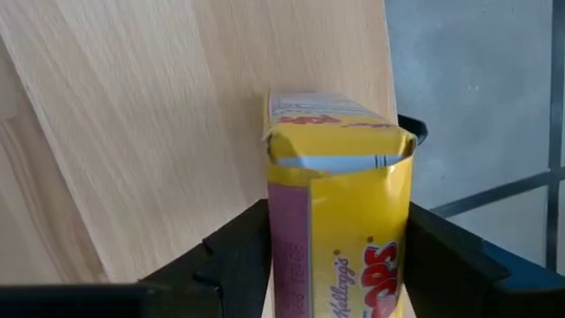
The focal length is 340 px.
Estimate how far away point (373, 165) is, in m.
0.080
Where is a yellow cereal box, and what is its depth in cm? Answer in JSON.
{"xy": [341, 238], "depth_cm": 8.3}
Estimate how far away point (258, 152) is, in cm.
20.4
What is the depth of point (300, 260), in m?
0.084
